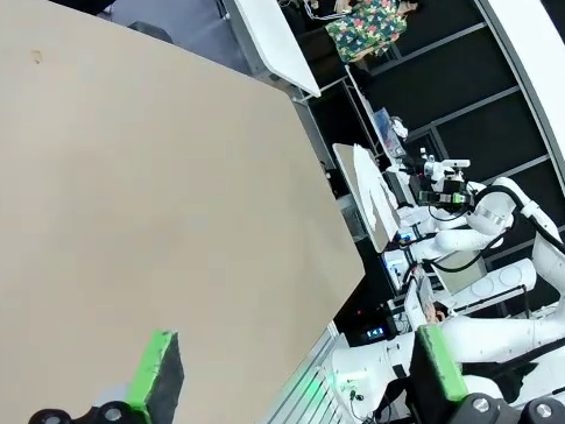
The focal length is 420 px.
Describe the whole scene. A large, bare beige tabletop fills the left side of the view, with two gripper fingers showing at the bottom edge. On the right are white robot arms with black cables, and a smaller table with white material on it. Behind them are dark panels with grey frames, and part of a person in a colourful patterned garment is visible near the top.
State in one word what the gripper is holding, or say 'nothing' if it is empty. Nothing
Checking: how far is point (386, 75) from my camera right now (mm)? The camera is 4938 mm from point (386, 75).
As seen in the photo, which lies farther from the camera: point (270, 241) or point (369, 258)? That's point (369, 258).
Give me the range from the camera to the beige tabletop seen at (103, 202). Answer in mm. The beige tabletop seen at (103, 202) sits about 423 mm away.
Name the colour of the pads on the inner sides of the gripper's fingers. Bright green
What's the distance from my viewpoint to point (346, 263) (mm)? The depth is 1092 mm.
